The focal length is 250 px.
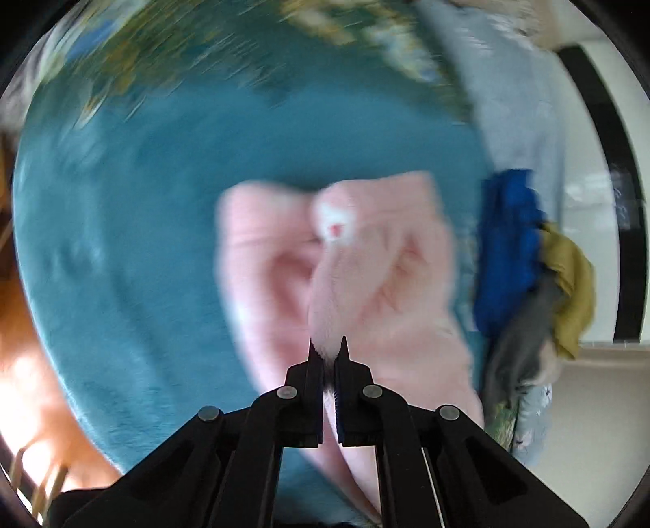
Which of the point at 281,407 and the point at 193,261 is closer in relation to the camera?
the point at 281,407

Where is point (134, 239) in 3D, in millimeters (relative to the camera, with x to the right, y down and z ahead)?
(-114, -23, 115)

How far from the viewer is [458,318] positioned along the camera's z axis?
31.5 cm

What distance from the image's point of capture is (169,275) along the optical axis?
0.128 m

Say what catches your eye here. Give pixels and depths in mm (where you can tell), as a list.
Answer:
- pale grey flowered sheet (520, 105)
- teal flowered blanket (134, 211): 114 mm

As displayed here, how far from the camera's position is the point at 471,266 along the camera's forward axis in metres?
0.347

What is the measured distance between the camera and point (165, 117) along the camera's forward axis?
12.0cm

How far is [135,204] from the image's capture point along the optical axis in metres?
0.114

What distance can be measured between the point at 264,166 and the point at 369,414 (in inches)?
6.53

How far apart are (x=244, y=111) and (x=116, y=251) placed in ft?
0.445

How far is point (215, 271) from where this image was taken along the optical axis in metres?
0.144

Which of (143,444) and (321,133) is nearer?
(143,444)

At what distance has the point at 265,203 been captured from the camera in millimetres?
148

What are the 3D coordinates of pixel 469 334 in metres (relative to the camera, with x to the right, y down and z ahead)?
(0.229, 0.090, 0.335)

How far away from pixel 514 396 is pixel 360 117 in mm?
550

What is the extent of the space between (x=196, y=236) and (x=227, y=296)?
43 millimetres

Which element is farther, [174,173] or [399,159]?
[399,159]

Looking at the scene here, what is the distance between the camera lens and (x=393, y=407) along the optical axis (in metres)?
0.066
